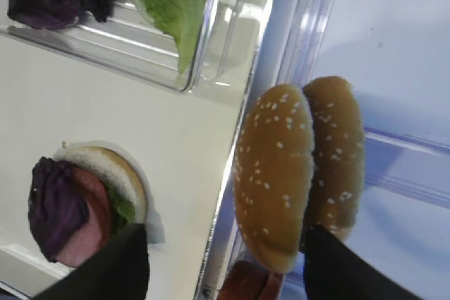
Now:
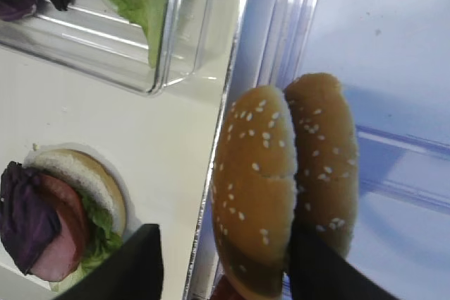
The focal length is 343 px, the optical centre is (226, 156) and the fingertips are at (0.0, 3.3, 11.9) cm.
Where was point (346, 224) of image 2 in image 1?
[353, 198]
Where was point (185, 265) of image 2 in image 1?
[201, 253]
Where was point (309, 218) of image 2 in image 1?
[322, 193]
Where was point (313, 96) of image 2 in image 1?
[326, 93]
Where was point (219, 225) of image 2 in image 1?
[244, 199]
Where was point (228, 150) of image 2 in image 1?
[255, 134]
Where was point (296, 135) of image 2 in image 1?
[314, 120]
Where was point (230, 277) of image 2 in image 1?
[253, 241]
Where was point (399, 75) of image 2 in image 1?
[399, 82]
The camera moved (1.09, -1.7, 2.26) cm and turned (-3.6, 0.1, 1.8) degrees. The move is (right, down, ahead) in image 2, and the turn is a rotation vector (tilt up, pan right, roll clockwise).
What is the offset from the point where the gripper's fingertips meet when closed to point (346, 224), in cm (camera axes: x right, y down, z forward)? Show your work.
Same point in image 1: (353, 198)
Lens distortion: small
Corrected for the turn = (353, 198) rotated by (3.6, -0.1, -1.8) degrees = (353, 172)
Parallax in y = 172 - 224 = -52 px
Pixels from centre = 172 - 156 = 16 px
Depth = (focal length · move down - pixels from centre · move ahead) / parallax = (343 · (-1.7) - 16 · 2.26) / (-52) = (-583.1 - 36.16) / (-52) = -619.26 / (-52) = 11.9 cm
Right of the camera = (x - centre x) · depth / focal length = (346 - 226) · 11.9 / 343 = 4.2 cm
Down from the camera = (y - centre y) · depth / focal length = (224 - 156) · 11.9 / 343 = 2.4 cm
Offset = (right, down, depth) - fingertips = (4.2, 2.4, 11.9) - (0.0, 3.3, 11.9) = (4.2, -0.9, 0.0) cm
Would closing now pinch that exact spot? maybe
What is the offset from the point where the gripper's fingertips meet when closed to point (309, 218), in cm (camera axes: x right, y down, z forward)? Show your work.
Same point in image 1: (322, 193)
Lens distortion: small
Corrected for the turn = (322, 193) rotated by (3.6, -0.1, -1.8) degrees = (322, 168)
Parallax in y = 168 - 218 = -50 px
Pixels from centre = 168 - 156 = 12 px
Depth = (focal length · move down - pixels from centre · move ahead) / parallax = (343 · (-1.7) - 12 · 2.26) / (-50) = (-583.1 - 27.12) / (-50) = -610.22 / (-50) = 12.2 cm
Right of the camera = (x - centre x) · depth / focal length = (309 - 226) · 12.2 / 343 = 3.0 cm
Down from the camera = (y - centre y) · depth / focal length = (218 - 156) · 12.2 / 343 = 2.2 cm
Offset = (right, down, depth) - fingertips = (3.0, 2.2, 12.2) - (0.0, 3.3, 11.9) = (3.0, -1.1, 0.3) cm
Would closing now pinch that exact spot? maybe
